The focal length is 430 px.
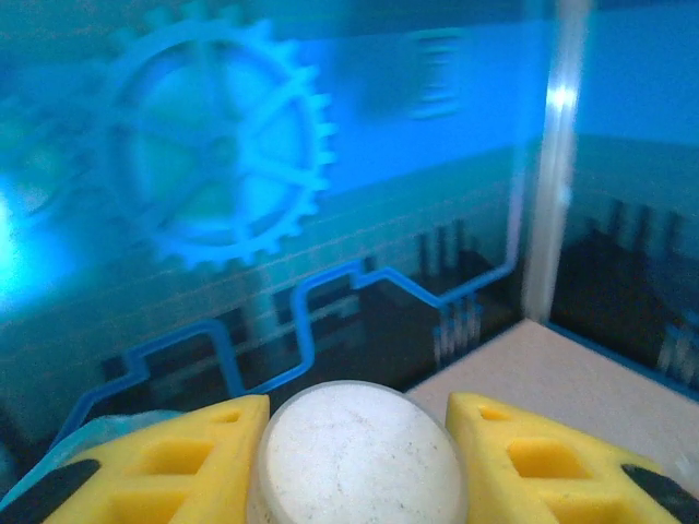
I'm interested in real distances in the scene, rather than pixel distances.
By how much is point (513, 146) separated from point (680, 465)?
55.0 centimetres

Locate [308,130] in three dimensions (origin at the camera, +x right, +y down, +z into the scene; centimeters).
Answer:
(-5.1, -16.2, 52.6)

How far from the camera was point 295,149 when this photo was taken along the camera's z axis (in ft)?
1.719

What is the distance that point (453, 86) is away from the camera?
63.0cm

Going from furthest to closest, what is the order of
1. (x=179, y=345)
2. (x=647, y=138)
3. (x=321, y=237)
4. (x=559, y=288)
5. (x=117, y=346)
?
(x=559, y=288) > (x=647, y=138) > (x=321, y=237) > (x=179, y=345) > (x=117, y=346)

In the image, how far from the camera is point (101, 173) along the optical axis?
416 millimetres

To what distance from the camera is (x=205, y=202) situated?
19.04 inches

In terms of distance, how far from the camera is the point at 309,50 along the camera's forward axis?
19.40 inches

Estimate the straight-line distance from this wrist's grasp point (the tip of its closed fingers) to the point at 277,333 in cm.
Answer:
52.1

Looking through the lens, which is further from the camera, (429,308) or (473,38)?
(429,308)

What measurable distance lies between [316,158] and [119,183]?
0.229 meters

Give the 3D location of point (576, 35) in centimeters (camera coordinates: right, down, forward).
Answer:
(37.3, -37.2, 69.3)

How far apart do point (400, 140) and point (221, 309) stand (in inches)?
13.36

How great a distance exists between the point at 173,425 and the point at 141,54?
0.433 m

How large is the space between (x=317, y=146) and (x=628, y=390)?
678 mm

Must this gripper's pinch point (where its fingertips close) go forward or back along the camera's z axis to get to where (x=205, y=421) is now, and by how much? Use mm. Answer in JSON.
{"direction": "back", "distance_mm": 18}

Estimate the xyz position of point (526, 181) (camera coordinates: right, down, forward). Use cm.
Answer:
(33.8, -15.2, 80.6)

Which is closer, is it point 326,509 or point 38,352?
point 326,509

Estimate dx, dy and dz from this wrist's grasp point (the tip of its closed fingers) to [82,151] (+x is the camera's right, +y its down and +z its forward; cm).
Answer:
(-25.6, -13.9, 30.8)

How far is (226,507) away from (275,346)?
55.7 centimetres

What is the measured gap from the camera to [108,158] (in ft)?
1.363

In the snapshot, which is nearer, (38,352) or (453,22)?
(38,352)

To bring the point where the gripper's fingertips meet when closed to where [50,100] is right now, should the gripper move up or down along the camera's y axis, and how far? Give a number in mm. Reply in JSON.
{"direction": "up", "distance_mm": 178}

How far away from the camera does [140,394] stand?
513mm

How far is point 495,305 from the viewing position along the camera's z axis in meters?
0.885

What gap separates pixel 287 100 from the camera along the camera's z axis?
498mm

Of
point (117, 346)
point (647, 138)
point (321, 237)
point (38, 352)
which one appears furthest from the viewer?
point (647, 138)
